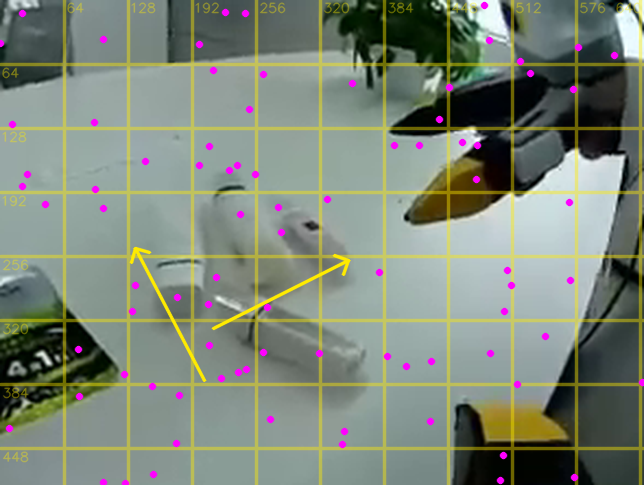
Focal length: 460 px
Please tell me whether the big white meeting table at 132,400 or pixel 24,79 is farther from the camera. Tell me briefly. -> It's pixel 24,79.
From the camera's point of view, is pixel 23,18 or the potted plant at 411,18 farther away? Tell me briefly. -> Pixel 23,18.
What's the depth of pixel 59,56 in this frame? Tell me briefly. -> It's roughly 67.5 in from the lens.
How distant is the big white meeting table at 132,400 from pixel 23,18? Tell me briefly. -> Best guess: 90.1 in.
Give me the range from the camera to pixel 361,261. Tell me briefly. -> The camera is 18.0 in from pixel 361,261.
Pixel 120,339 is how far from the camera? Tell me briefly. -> It's 12.3 in away.
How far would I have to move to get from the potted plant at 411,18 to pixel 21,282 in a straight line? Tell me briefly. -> My estimate is 37.7 in.
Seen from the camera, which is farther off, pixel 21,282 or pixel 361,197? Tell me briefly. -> Farther: pixel 361,197
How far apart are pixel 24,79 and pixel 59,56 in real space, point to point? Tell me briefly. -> 8.8 in or so.
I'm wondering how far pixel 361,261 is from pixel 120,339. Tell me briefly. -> The distance is about 9.5 in.
